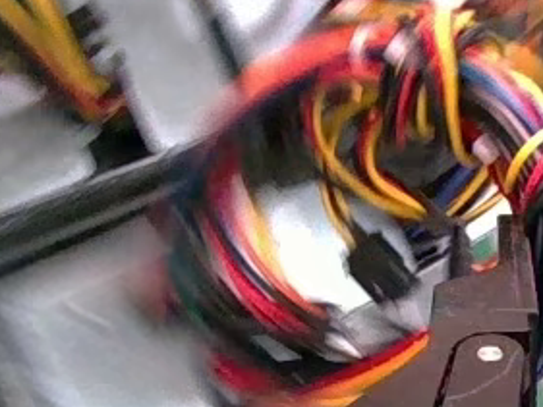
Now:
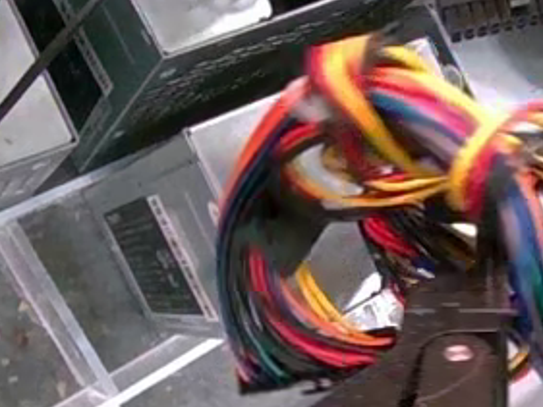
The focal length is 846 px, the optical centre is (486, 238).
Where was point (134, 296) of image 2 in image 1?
out of view
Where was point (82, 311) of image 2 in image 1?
out of view
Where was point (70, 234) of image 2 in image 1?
out of view
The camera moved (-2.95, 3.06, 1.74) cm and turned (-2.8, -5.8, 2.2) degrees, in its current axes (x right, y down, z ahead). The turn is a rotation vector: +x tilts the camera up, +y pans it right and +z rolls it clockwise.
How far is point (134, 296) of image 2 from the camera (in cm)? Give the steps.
Same point in image 1: out of view, so can't triangulate
Depth by eye ≈ 33.9 cm
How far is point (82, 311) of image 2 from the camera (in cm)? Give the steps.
Same point in image 1: out of view, so can't triangulate
Depth by eye ≈ 32.8 cm
